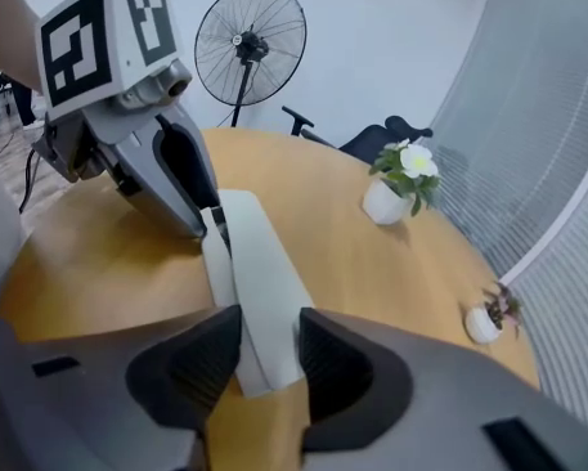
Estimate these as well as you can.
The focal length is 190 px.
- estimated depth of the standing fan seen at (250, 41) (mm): 771
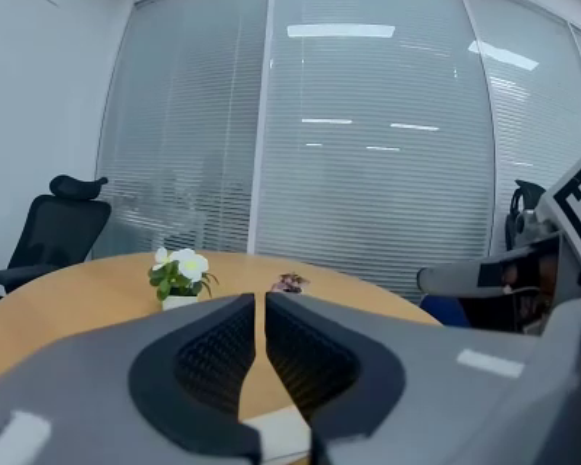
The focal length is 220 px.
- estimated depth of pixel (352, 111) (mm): 857
